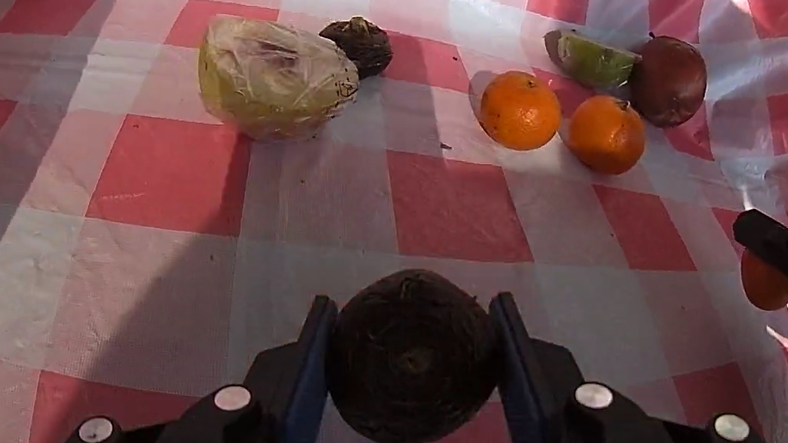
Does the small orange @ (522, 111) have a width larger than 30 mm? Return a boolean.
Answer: True
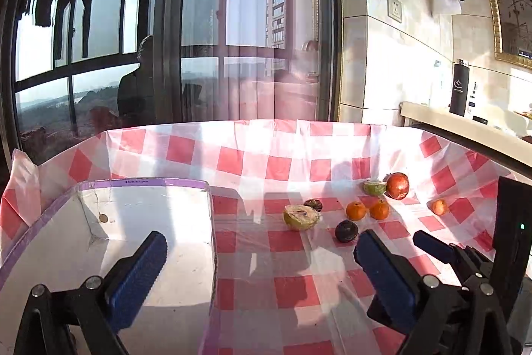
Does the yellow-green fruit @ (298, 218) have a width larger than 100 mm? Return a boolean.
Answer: False
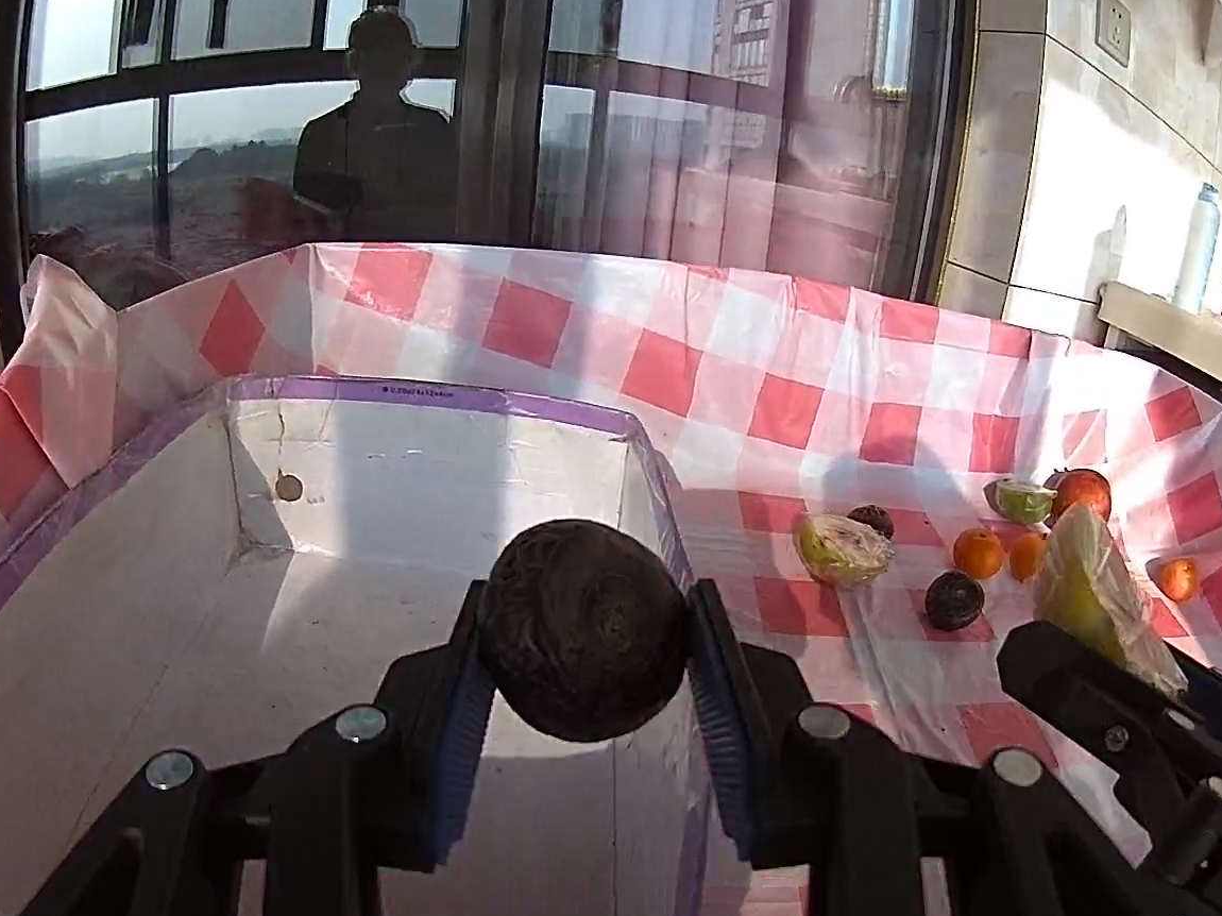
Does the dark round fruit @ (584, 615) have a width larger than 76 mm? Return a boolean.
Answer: False
